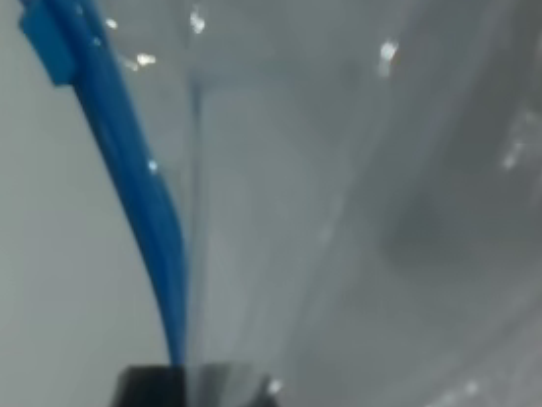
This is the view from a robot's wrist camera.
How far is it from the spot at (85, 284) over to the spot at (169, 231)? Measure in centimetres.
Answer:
2.7 cm
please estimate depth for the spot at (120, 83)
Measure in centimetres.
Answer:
18.1 cm
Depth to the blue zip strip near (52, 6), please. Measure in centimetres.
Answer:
18.6 cm
